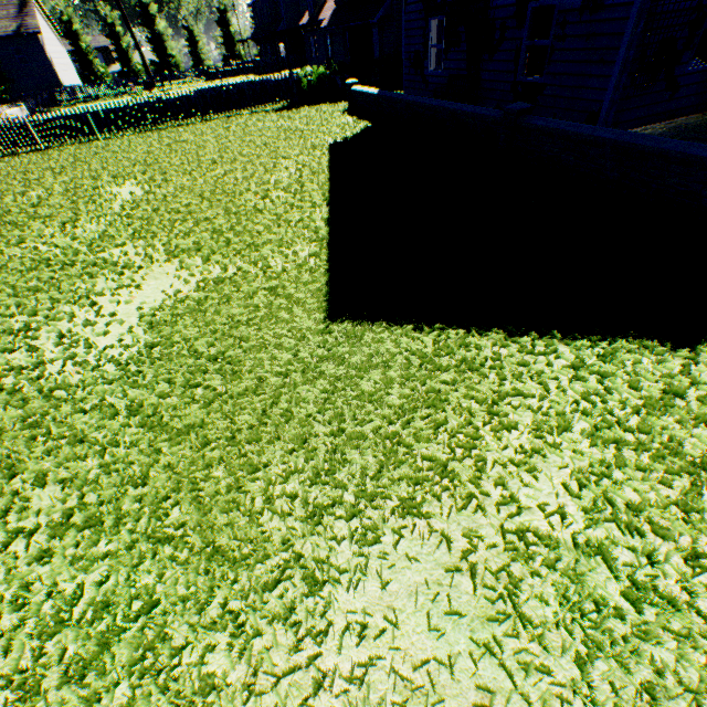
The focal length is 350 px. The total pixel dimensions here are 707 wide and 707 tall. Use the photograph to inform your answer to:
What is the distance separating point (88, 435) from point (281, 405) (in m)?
1.80

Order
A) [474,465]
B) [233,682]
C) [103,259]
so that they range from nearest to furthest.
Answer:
[233,682], [474,465], [103,259]

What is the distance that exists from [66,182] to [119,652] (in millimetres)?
13232

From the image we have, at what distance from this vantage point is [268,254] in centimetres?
574

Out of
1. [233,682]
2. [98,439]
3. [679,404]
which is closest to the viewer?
[233,682]

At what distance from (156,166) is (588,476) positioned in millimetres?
13510

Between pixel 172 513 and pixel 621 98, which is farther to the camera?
pixel 621 98

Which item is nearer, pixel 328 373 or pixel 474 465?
pixel 474 465

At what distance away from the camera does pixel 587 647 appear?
1874 millimetres

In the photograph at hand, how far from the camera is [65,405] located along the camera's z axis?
355 cm

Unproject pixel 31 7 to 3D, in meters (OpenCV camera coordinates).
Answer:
(-35.24, -37.90, 38.69)

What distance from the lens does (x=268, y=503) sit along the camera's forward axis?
2646 mm

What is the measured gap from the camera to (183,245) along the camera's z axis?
6262mm

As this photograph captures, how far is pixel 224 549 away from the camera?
7.83 ft

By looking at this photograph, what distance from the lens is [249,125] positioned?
589 inches

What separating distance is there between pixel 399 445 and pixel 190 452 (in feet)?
5.79

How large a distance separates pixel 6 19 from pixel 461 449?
63.6 m

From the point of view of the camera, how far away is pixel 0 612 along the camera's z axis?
2266 millimetres

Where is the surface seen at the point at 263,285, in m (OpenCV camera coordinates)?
(-1.25, -0.95, 4.92)

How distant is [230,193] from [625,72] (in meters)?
9.04

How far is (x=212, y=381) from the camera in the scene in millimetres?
3580

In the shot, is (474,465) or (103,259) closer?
(474,465)

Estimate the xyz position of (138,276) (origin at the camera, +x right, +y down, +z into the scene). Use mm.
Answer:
(-3455, -1234, 5684)
